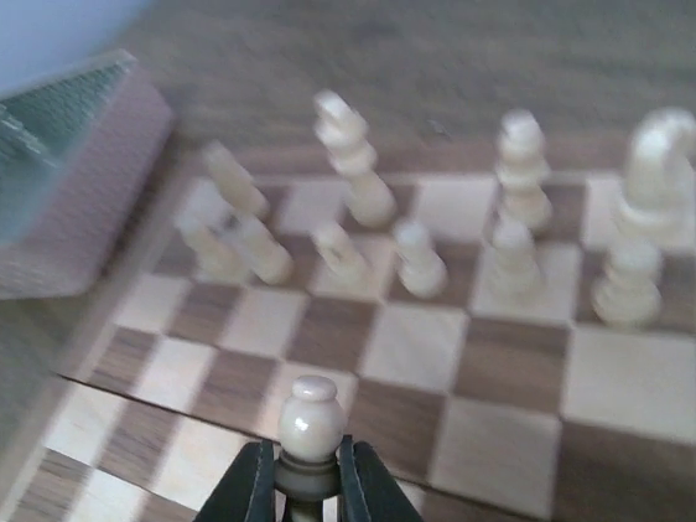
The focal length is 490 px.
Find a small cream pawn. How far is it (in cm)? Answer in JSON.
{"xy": [421, 273], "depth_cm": 16.5}
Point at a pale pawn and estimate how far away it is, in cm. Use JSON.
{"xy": [268, 259], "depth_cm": 19.6}
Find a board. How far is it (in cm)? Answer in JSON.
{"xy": [531, 427], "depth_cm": 13.5}
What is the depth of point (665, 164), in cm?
12.9
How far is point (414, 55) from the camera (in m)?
0.296
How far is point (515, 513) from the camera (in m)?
0.125
